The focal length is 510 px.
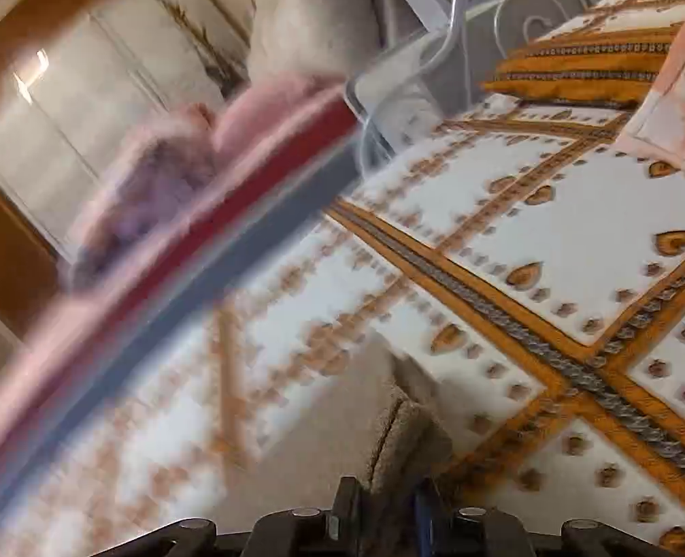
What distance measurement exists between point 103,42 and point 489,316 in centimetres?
395.3

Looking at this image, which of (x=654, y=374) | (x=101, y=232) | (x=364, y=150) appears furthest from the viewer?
(x=101, y=232)

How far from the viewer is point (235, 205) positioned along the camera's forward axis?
1.200m

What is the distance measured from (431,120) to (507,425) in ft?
2.015

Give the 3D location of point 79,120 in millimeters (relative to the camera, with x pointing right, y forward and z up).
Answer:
(-1983, 3358, 1264)

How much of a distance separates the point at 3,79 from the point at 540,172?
4176mm

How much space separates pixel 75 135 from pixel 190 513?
3832 millimetres

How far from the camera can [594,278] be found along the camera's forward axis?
258mm

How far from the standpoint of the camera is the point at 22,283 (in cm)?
378.8

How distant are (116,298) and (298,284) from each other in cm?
83.2

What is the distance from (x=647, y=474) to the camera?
0.157 meters

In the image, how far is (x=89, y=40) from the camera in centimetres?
319.6

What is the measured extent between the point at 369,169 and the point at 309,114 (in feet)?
1.851

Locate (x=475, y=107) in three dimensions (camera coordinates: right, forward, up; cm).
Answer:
(18.2, 68.4, 24.9)

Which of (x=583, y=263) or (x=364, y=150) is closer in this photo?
(x=583, y=263)

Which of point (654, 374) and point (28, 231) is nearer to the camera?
point (654, 374)

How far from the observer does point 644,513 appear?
14.6 centimetres

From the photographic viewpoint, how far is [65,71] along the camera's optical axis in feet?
10.550

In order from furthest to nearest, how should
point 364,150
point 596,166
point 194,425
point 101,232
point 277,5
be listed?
point 277,5
point 101,232
point 364,150
point 194,425
point 596,166

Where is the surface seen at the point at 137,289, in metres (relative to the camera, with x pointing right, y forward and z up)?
(-0.507, 1.191, -0.013)

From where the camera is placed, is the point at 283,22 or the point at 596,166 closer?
the point at 596,166

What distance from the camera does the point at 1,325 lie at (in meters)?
3.843

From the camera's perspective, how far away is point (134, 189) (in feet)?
4.142
